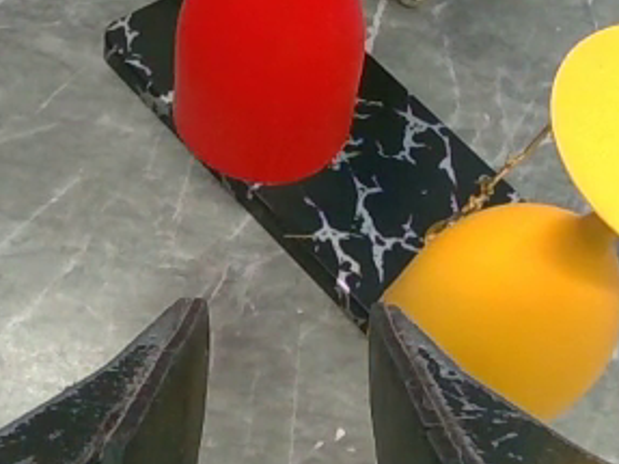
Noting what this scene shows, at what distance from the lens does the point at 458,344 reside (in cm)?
28.6

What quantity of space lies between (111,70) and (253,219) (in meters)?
0.134

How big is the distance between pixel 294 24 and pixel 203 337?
18.5 centimetres

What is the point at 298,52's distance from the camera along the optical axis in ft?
1.031

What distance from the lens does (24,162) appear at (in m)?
0.480

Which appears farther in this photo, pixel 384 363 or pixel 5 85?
pixel 5 85

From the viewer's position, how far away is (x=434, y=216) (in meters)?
0.507

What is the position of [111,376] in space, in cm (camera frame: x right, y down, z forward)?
(-2.5, 1.8, 10.6)

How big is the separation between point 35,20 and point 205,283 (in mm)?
210

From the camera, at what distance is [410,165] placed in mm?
522

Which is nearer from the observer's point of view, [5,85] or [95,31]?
[5,85]

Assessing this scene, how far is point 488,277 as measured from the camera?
0.274 metres

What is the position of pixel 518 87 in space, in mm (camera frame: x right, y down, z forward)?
(150, -104, 607)

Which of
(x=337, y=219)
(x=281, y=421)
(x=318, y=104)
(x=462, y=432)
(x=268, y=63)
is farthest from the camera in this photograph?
(x=337, y=219)

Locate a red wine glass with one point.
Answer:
(266, 50)

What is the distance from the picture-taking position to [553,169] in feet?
1.892

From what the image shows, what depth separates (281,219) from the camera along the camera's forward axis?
1.581 ft

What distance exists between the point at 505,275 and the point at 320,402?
0.204 metres
